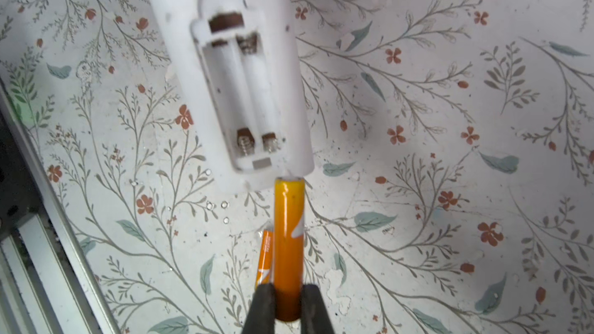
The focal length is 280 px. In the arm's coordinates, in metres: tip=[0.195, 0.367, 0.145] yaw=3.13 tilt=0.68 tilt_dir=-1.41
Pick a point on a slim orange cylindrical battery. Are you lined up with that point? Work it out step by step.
Slim orange cylindrical battery: pixel (289, 188)
Where the gripper would land if lowered vertically: (285, 300)
Gap right in the image ≈ 0.004 m
Gap up in the image ≈ 0.034 m
Image right, in the arm's axes = (cos(yaw), sin(yaw)) = (cos(3.13), sin(3.13)) = (-1.000, 0.012)
Image up, in the arm's axes = (-sin(yaw), cos(yaw)) = (-0.012, -1.000)
Move = gap right * image right + gap up * image up = 0.004 * (-1.000, 0.012) + 0.034 * (-0.012, -1.000) = (-0.004, -0.034) m
Target = tip + move = (0.195, 0.367) + (-0.004, -0.034) = (0.191, 0.333) m
Length of the move = sqrt((-0.004)^2 + (-0.034)^2) = 0.034 m
Lined up (within 0.02 m)? 0.034 >= 0.02, so no
